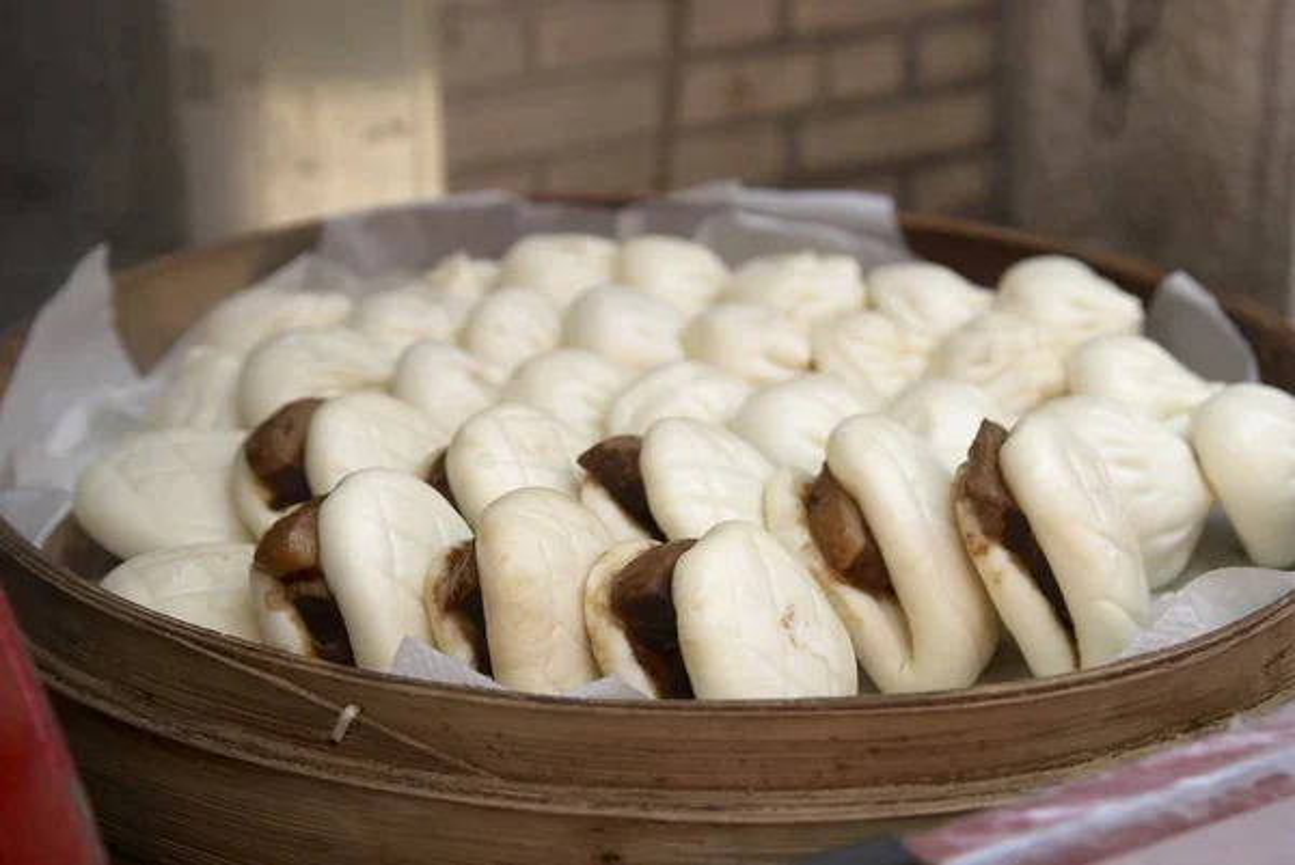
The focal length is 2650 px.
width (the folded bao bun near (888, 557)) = 49 millimeters
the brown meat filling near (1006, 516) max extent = 71 millimeters
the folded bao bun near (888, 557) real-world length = 93 millimeters
